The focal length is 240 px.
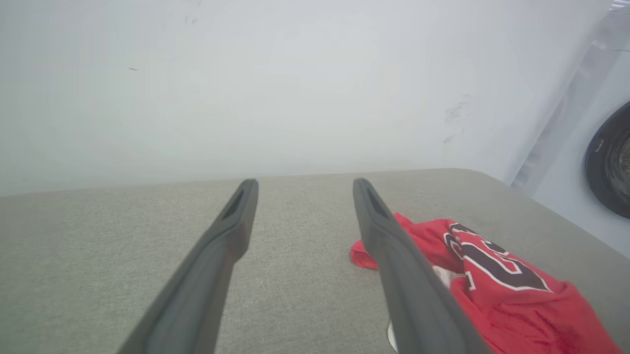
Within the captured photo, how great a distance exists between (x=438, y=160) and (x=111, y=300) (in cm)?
87.8

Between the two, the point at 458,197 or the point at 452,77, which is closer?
the point at 458,197

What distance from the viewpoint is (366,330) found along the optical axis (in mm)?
221

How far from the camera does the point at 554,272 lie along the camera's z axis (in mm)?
322

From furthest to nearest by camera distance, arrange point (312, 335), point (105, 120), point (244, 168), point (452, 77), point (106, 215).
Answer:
1. point (452, 77)
2. point (244, 168)
3. point (105, 120)
4. point (106, 215)
5. point (312, 335)

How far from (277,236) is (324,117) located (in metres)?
0.378

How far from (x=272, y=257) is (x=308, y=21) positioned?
470 millimetres

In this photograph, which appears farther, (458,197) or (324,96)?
(324,96)

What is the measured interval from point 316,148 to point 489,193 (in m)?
0.412

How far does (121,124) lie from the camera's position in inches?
18.59

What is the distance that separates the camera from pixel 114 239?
276 mm

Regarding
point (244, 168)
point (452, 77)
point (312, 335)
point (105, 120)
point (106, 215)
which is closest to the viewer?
point (312, 335)

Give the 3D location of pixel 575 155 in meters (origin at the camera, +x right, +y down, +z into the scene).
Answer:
(1.023, -0.056, 0.882)

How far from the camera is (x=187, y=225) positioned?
308 millimetres

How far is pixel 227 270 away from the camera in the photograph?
2.84 inches

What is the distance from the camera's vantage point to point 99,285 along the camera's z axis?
22.3 centimetres

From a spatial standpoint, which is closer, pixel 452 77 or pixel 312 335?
pixel 312 335

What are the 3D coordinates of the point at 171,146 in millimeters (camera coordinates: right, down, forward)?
(-308, -52, 520)

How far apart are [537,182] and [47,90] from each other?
162.9cm

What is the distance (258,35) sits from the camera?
0.481m

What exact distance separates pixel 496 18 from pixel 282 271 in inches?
33.79

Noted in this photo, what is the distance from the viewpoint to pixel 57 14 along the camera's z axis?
14.46 inches

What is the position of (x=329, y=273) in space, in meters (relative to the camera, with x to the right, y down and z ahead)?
(0.019, 0.116, 0.270)
